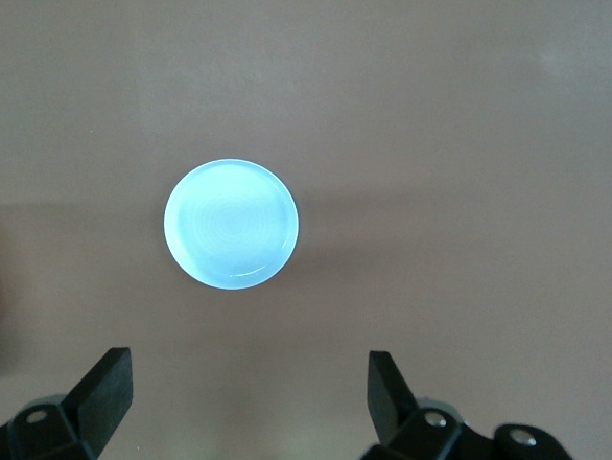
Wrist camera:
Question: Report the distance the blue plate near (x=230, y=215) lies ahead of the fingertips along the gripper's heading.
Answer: 16.2 inches

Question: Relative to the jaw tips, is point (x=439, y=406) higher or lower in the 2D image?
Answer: lower

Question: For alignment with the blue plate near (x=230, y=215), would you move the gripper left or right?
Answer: left

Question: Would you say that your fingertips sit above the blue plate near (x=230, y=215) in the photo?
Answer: no

